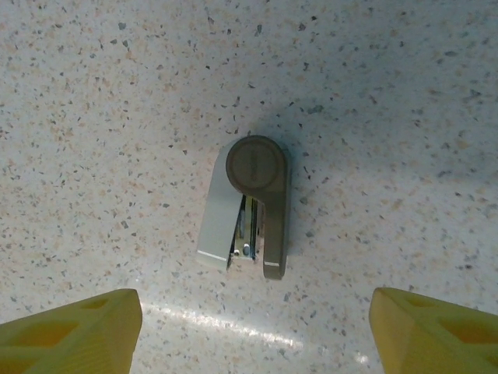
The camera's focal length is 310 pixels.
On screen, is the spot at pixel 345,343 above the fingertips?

no

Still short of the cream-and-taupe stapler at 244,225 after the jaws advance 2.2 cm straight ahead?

yes

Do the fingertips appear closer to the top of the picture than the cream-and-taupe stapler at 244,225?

no

